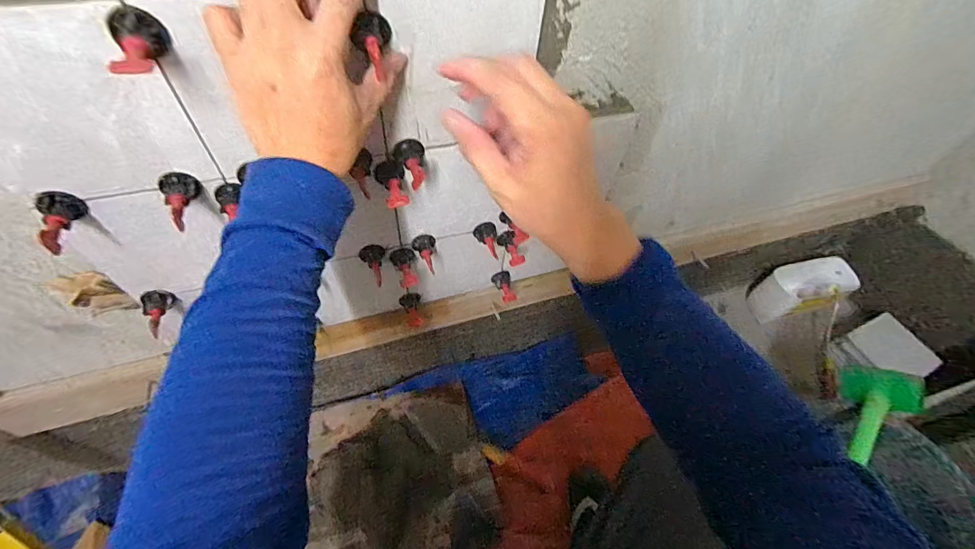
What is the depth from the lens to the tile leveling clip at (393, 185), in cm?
42.5
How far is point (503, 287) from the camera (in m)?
0.664
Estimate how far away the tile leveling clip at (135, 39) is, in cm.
27.2
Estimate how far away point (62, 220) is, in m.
0.332
